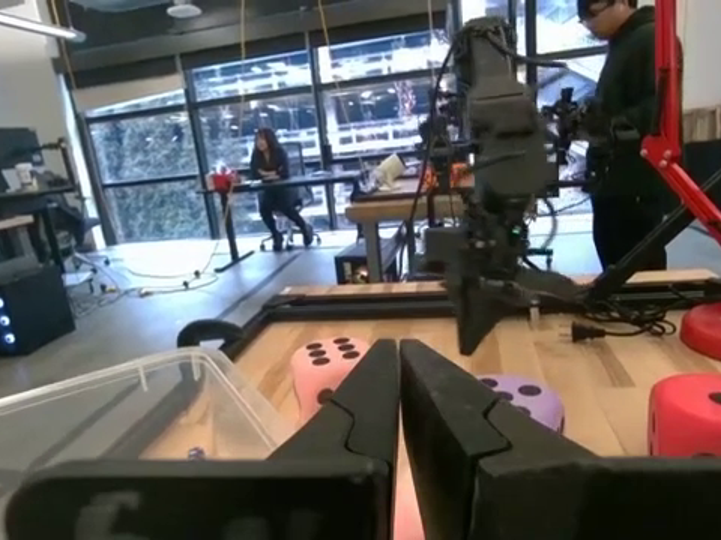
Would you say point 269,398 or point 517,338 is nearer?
point 269,398

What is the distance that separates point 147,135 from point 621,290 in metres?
5.41

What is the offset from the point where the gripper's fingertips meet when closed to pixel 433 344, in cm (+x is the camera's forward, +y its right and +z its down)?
(55.1, 8.9, 8.1)

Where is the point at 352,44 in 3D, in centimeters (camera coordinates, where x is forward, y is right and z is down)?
(463.8, -8.1, -215.3)

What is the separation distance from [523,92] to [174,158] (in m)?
5.24

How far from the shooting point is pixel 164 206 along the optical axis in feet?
17.48

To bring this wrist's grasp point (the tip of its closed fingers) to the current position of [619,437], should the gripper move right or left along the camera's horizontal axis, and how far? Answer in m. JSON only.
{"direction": "right", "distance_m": 0.219}

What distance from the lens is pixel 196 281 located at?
169.24 inches

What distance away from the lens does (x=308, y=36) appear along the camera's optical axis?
468.9cm

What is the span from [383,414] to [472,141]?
0.47 meters

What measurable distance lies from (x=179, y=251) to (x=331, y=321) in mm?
4742

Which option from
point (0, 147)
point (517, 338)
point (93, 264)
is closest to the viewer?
point (517, 338)

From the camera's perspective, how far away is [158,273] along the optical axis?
4509 millimetres

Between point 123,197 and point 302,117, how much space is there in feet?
7.36

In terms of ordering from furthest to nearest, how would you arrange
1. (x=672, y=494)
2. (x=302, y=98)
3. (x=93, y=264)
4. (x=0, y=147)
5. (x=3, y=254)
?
(x=302, y=98)
(x=93, y=264)
(x=0, y=147)
(x=3, y=254)
(x=672, y=494)

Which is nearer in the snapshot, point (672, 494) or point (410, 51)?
point (672, 494)

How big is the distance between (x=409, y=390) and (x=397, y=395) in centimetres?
1.2

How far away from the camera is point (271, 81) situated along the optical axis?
15.925 feet

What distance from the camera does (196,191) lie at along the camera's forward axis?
5.22 metres

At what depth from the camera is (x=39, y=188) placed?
369.9 cm

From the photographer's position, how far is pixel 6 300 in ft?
10.27

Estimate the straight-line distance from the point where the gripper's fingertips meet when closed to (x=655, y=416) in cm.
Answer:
32.8

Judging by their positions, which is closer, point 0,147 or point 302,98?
point 0,147

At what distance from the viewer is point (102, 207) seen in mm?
5448

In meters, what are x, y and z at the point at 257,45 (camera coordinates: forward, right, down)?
(4.792, -1.018, -2.215)

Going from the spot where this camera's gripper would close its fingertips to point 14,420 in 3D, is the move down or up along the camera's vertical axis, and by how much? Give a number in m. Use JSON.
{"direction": "down", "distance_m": 0.072}

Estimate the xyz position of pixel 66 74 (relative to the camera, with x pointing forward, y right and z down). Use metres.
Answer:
(5.176, -3.158, -2.107)
